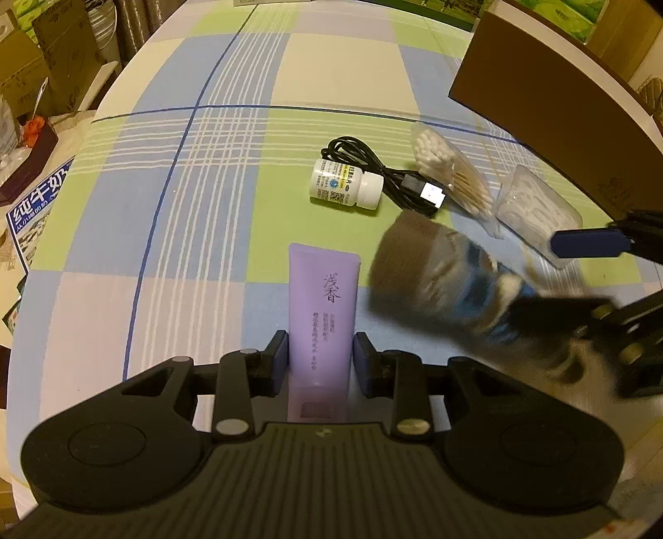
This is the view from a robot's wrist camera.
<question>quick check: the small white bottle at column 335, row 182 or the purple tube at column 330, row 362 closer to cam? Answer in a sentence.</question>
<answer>Between the small white bottle at column 335, row 182 and the purple tube at column 330, row 362, the one closer to the camera is the purple tube.</answer>
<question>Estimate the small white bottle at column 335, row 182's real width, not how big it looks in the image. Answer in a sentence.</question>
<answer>The estimated width of the small white bottle at column 335, row 182 is 2.7 centimetres.</answer>
